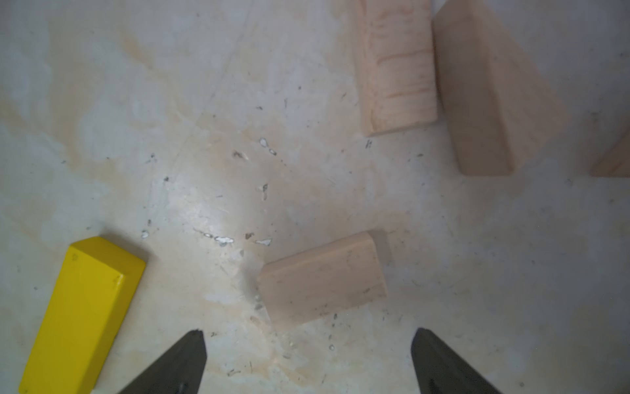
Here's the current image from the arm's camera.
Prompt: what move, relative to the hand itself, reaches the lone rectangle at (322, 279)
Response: 0.2 inches right, 0.4 inches up and 0.6 inches forward from the fingertips.

